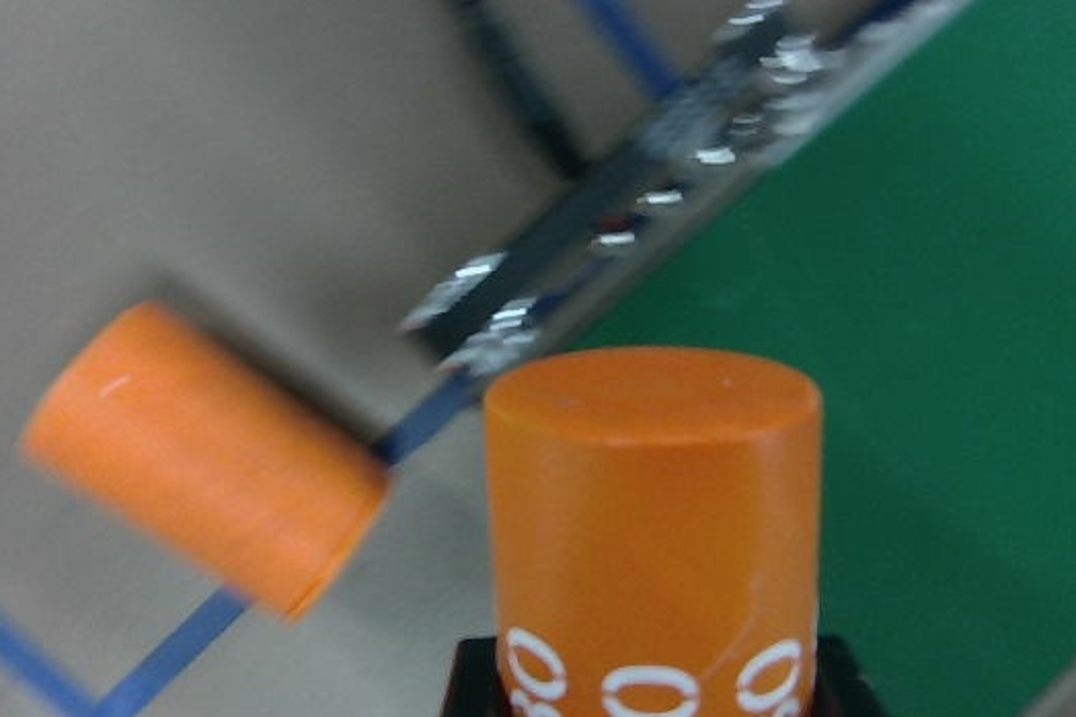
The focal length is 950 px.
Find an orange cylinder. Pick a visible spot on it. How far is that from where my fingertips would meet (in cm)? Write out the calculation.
Where the fingertips would meet: at (648, 692), depth ≈ 16.0 cm
Orange cylinder: at (654, 471), depth ≈ 11.1 cm
Forward = object depth - fingertip depth = 11.1 - 16.0 = -4.9 cm
Right of the fingertips ≈ -0.3 cm
Down from the fingertips ≈ -4.3 cm
Total distance = sqrt(forward^2 + right^2 + down^2) = sqrt((-4.9)^2 + (-0.3)^2 + (-4.3)^2) = 6.5 cm
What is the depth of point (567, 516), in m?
0.115
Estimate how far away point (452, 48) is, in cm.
27.1
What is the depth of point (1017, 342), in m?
0.225
